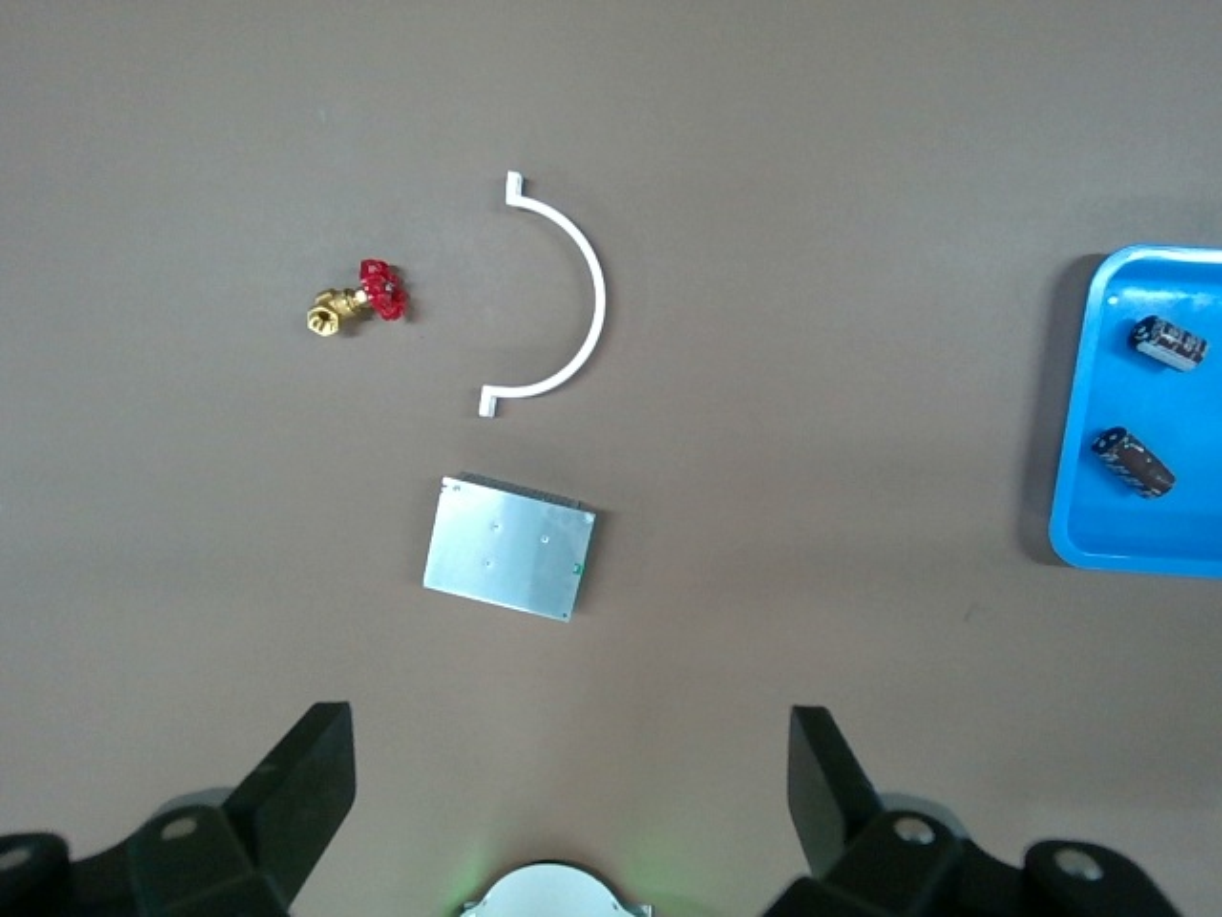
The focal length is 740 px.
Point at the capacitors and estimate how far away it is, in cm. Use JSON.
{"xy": [1133, 463], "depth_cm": 60.6}
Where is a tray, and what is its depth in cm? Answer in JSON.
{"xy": [1077, 516], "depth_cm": 63.9}
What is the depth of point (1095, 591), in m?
0.654
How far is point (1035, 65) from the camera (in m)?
0.582
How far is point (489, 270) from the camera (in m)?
0.622
